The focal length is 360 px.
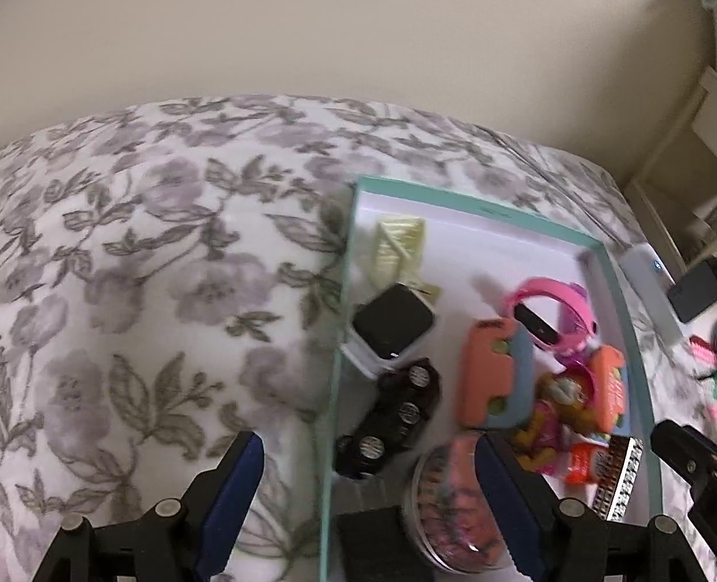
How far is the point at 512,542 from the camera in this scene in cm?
6.9

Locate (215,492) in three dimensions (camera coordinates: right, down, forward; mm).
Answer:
(-38, 50, 75)

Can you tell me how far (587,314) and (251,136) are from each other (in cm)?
33.5

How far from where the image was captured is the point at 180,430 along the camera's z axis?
171 millimetres

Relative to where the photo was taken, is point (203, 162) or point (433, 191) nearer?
point (433, 191)

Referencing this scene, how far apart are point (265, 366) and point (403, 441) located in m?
0.092

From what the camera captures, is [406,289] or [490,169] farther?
[490,169]

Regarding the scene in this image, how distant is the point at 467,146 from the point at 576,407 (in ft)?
1.013

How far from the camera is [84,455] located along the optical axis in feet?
0.488

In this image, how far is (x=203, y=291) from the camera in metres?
0.223

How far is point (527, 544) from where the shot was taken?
0.061 m

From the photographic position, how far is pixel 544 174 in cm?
37.5

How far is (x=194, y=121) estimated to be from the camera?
0.343 m

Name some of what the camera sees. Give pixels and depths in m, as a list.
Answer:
- round tin [453, 521]: 0.120 m
- bedspread [108, 295]: 0.211 m
- black toy car [392, 416]: 0.161 m

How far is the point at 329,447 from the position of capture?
0.153 m

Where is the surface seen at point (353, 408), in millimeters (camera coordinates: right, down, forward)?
(-3, 65, 190)

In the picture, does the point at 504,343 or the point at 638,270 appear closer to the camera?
the point at 504,343

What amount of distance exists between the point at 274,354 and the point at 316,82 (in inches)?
14.04
